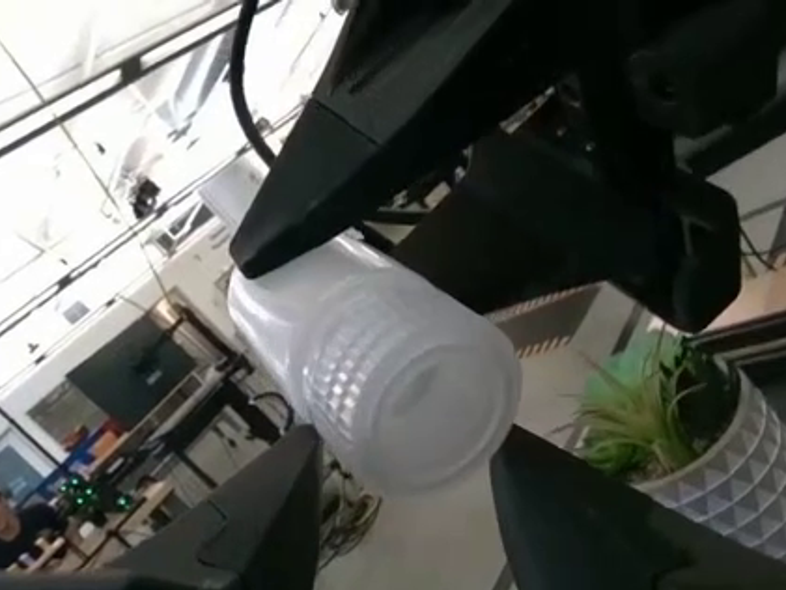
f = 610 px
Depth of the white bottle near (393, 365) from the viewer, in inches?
I'd say 3.6 inches.
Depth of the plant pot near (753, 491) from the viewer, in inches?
I'd say 14.7 inches.
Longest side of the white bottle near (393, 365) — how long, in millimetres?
About 52 millimetres, I think.
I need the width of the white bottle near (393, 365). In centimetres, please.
Maybe 3.1 centimetres.
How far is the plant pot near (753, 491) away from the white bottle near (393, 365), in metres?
About 0.384 metres, straight-line.
